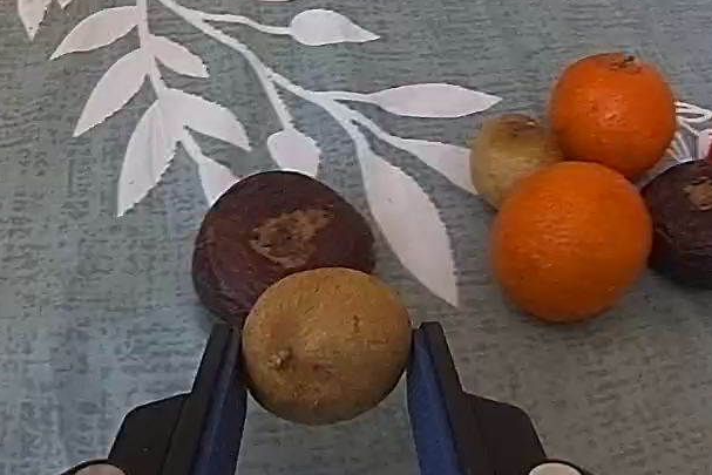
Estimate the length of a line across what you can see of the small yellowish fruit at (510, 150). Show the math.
Physical size ~ 2.5 cm
Edge pixels: (471, 181), (544, 124)
Apparent size = sqrt((544 - 471)**2 + (181 - 124)**2) = 93 px
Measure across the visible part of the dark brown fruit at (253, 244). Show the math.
Physical size ~ 3.9 cm
Edge pixels: (190, 268), (353, 207)
Apparent size = sqrt((353 - 190)**2 + (268 - 207)**2) = 174 px
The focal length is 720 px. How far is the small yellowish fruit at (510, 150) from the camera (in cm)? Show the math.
Distance from the camera = focal length * physical size / apparent size = 720 * 2.5 / 93 = 19.4 cm
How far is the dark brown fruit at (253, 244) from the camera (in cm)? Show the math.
Distance from the camera = focal length * physical size / apparent size = 720 * 3.9 / 174 = 16.1 cm
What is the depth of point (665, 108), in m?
0.191
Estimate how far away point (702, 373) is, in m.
0.161
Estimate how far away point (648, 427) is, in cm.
15.1
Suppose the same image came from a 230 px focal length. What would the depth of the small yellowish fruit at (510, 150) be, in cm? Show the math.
Distance from the camera = focal length * physical size / apparent size = 230 * 2.5 / 93 = 6.2 cm
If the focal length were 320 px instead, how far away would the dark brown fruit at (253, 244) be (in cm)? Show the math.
Distance from the camera = focal length * physical size / apparent size = 320 * 3.9 / 174 = 7.2 cm
